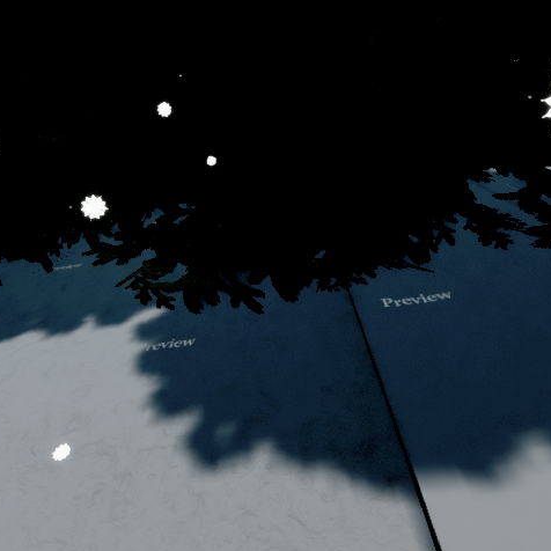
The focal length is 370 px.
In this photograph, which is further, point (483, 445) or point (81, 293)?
point (81, 293)

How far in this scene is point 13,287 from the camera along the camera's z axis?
19.4ft

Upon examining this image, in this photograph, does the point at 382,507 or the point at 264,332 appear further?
the point at 264,332

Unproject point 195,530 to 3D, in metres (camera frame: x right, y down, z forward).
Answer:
(-0.48, 1.49, 2.28)

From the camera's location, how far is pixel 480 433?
2.38 m

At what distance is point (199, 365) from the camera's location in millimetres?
3535

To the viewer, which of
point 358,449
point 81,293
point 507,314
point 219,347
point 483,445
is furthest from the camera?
point 81,293

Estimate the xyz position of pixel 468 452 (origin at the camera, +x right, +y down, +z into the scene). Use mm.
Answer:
(1118, 1023, 2296)

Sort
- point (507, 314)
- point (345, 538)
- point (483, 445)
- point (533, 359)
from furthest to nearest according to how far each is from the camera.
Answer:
point (507, 314) → point (533, 359) → point (483, 445) → point (345, 538)

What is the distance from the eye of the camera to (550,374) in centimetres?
267

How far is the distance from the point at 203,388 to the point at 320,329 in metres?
1.24

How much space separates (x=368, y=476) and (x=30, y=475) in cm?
243

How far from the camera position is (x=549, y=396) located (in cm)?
252

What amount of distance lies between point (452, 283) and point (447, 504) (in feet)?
7.30

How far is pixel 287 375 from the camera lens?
324 cm

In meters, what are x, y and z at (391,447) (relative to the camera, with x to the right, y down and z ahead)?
(0.75, 1.11, 2.54)

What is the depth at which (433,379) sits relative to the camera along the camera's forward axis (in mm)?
2789

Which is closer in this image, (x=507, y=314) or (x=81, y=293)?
(x=507, y=314)

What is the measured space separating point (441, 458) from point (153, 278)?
1.98m

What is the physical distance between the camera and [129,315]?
4.55 metres

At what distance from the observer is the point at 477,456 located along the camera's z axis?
227cm

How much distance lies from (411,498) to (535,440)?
2.61 feet

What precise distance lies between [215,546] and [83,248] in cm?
626
